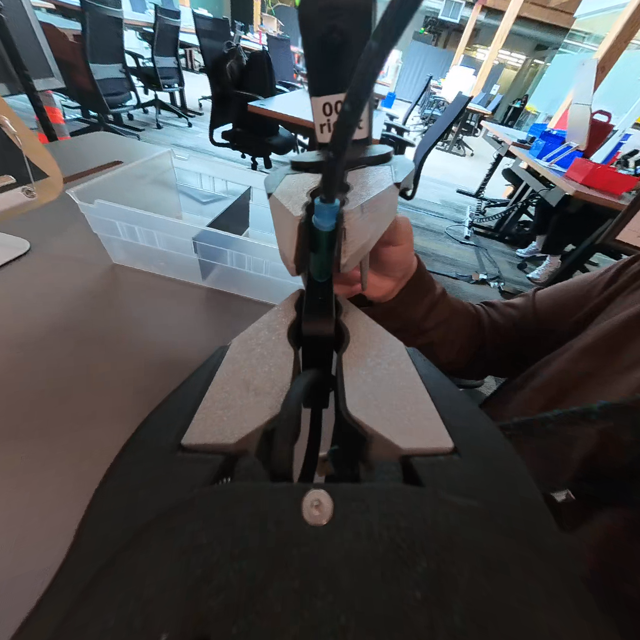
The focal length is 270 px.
Out of the spot at (418, 237) and the spot at (540, 329), closest to the camera is the spot at (540, 329).
Between the spot at (576, 35) and the spot at (47, 265), the one that comes first in depth is the spot at (47, 265).
Measured from the camera, the farther of the spot at (552, 104) and the spot at (324, 170) is the spot at (552, 104).
